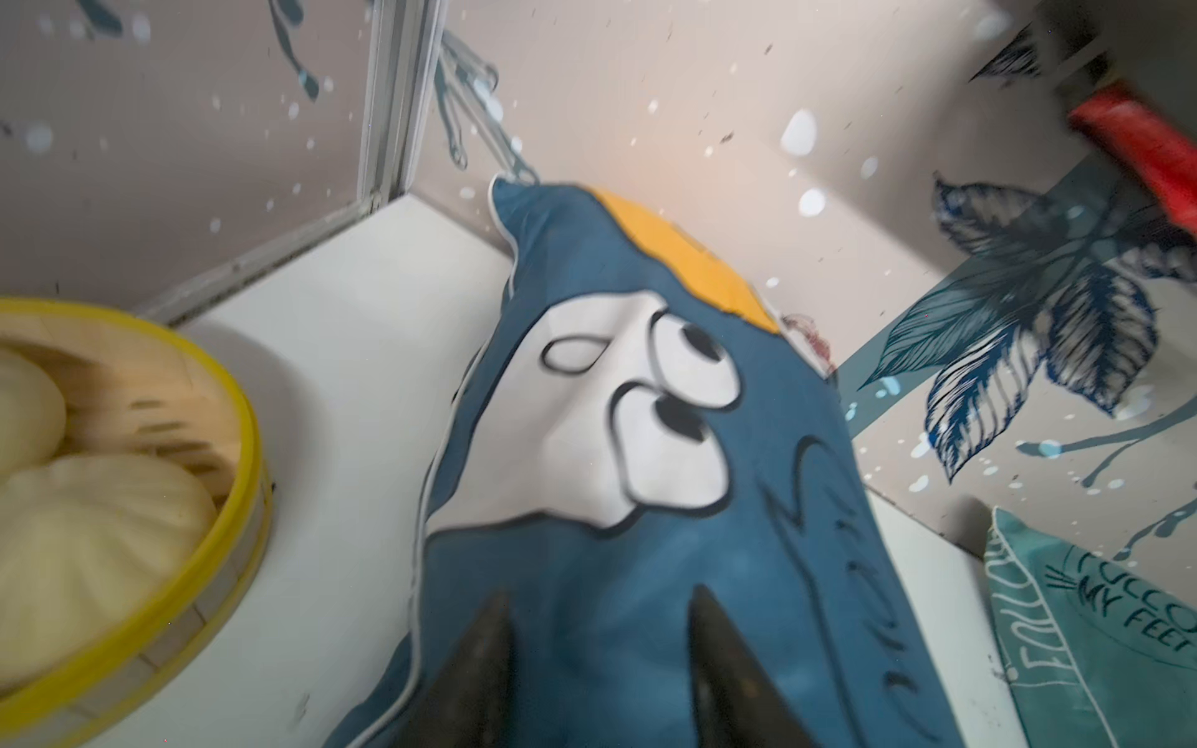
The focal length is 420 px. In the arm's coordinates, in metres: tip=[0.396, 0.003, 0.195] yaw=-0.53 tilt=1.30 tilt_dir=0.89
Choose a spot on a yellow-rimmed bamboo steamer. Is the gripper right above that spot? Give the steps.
Yellow-rimmed bamboo steamer: pixel (151, 396)
Spot straight below the gripper: (423, 720)
Offset right in the image: about -0.173 m
Offset up in the image: about 0.110 m
Image right, in the arm's axes = (cos(yaw), sin(yaw)) = (cos(-0.53), sin(-0.53)) = (0.863, -0.506)
Image up, in the arm's axes = (-sin(yaw), cos(yaw)) = (0.506, 0.863)
Move = offset right * image right + offset up * image up = -0.173 * (0.863, -0.506) + 0.110 * (0.506, 0.863) = (-0.094, 0.182) m
Target = tip + move = (0.396, 0.003) + (-0.094, 0.182) = (0.302, 0.185) m
Length of the move = sqrt((-0.094)^2 + 0.182^2) = 0.205 m
Lined up (within 0.02 m)? 0.205 >= 0.02, so no
